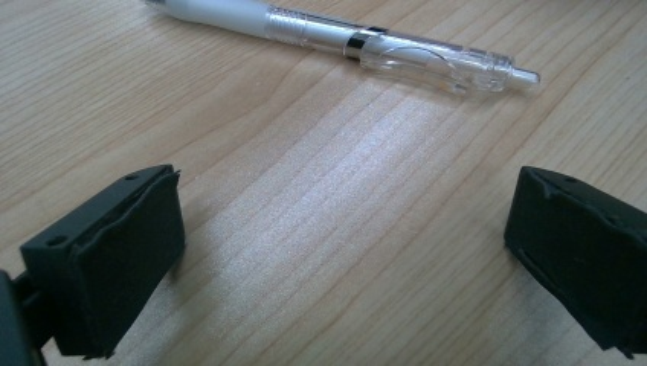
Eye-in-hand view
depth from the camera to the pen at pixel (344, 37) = 4.5 in
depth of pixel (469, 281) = 3.6 in
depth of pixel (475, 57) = 4.4 in
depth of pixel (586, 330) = 2.6 in
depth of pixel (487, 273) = 3.6 in
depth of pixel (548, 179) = 2.9 in
